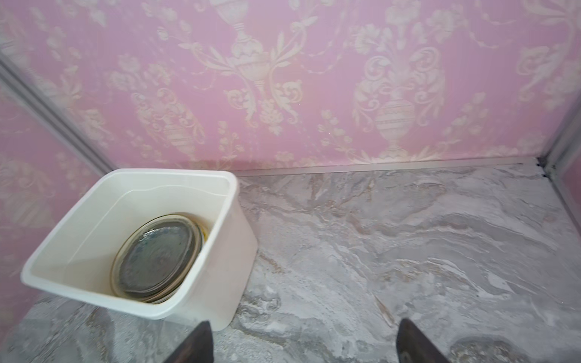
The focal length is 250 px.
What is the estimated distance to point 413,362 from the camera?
7.7 centimetres

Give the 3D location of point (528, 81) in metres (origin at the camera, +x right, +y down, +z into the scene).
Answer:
(0.426, -0.168, 0.433)

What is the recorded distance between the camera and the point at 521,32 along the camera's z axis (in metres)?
0.39

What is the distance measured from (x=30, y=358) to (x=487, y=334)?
2.759 ft

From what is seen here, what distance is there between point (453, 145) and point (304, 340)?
0.50 metres

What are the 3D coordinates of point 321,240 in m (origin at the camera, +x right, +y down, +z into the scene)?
(0.067, 0.116, 0.520)

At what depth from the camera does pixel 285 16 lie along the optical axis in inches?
17.48

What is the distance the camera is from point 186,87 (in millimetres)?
588

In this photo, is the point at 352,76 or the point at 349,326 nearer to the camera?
the point at 349,326

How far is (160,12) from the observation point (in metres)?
0.48

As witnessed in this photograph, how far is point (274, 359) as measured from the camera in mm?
405

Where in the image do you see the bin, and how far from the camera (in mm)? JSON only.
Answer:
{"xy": [229, 267], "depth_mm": 431}

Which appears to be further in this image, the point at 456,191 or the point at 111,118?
the point at 111,118

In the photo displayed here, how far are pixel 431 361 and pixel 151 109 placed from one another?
736 millimetres

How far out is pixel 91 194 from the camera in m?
0.52

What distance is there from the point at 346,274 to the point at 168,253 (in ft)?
1.19

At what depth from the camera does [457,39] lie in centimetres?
41.3

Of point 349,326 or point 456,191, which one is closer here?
point 349,326
